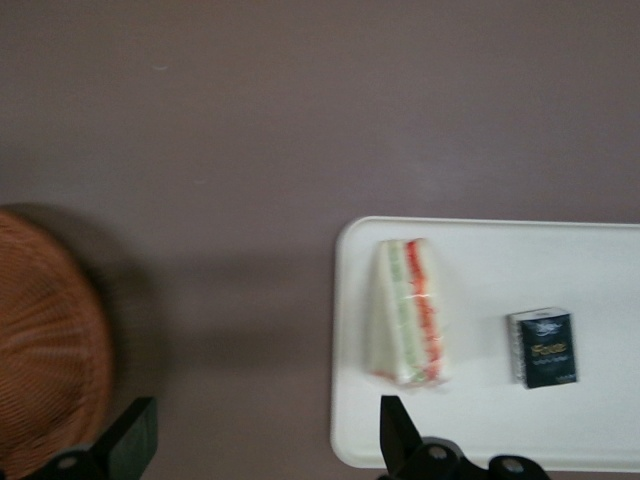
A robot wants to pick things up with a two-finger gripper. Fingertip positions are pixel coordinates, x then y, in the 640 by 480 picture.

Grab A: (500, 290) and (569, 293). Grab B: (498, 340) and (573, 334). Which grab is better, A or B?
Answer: B

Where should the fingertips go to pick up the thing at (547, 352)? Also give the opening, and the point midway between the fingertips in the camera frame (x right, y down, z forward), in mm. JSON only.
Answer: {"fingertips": [[497, 367], [577, 356]], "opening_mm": 85, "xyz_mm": [226, 122, 404]}

